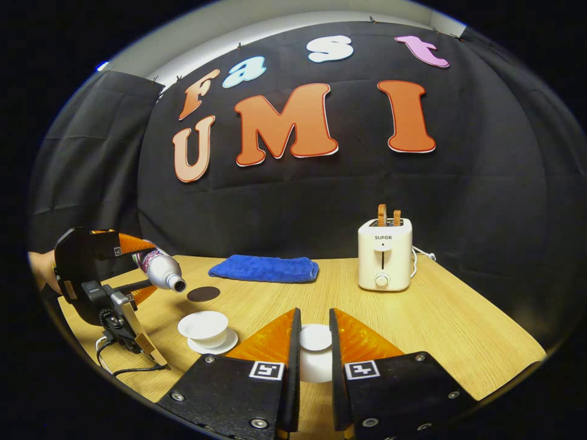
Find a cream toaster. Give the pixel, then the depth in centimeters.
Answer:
[385,253], 33.4 centimeters

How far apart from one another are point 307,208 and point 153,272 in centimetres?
46.1

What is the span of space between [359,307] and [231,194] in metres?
0.58

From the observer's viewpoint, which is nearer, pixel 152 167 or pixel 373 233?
pixel 373 233

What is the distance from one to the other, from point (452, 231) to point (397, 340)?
17.18 inches

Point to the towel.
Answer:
(265, 269)

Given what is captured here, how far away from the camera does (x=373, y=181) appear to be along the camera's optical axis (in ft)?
1.65

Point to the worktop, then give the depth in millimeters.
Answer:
[457,330], 163 millimeters

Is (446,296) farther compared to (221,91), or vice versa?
(221,91)

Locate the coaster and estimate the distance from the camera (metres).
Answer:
(203, 294), 0.424 metres

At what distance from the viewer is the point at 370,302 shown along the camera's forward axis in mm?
324

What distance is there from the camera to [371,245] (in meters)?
0.35

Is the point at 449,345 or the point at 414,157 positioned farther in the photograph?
the point at 414,157

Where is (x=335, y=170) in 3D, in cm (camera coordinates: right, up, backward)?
(12.0, 16.3, -53.4)

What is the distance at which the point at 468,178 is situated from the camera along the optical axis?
0.38 meters

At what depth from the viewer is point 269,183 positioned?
0.62m

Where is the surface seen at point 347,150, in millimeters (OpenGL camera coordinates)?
(149, 225, -506)

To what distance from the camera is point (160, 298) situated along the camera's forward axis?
387mm

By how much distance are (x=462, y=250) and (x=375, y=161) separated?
414mm

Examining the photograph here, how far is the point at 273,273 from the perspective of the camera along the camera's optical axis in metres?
0.51

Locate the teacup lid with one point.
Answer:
(316, 352)

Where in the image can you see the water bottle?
(159,269)

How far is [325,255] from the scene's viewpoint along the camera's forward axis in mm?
615
